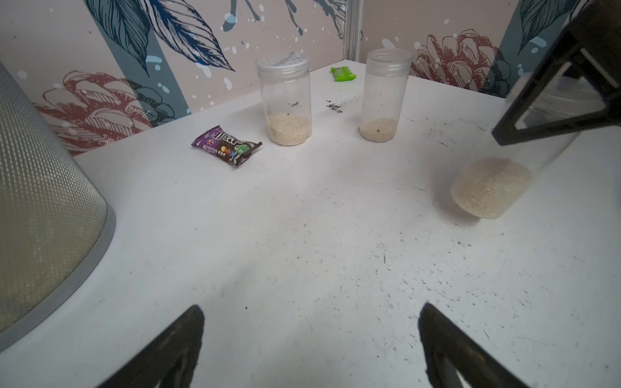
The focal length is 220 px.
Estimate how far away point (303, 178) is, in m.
0.328
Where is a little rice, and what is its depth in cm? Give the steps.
Position in the image: (288, 129)
Opposite edges: (267, 129), (311, 129)
Span in the image = 311 - 267 = 44 px
Actual span ≈ 7.6 cm
Depth = focal length · actual span / span in the image = 220 · 7.6 / 44 = 38.0 cm
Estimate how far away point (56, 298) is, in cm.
20.9
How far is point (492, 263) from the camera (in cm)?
22.2
